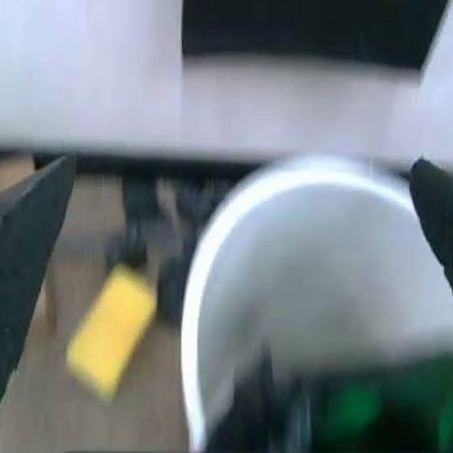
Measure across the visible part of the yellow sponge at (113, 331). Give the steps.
Physical size ≈ 6.8 cm
Endpoints: (86, 318), (137, 343)
Size in the image = √((137 − 86)² + (343 − 318)²) = 57 px
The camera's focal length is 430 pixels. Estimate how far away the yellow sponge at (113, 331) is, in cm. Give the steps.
Distance from the camera = focal length × physical size / size in the image = 430 × 6.8 / 57 = 51.3 cm
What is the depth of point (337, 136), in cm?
65.8
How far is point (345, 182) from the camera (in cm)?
38.3
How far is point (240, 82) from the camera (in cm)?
59.5
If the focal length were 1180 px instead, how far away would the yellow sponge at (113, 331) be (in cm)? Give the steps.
Distance from the camera = focal length × physical size / size in the image = 1180 × 6.8 / 57 = 140.8 cm
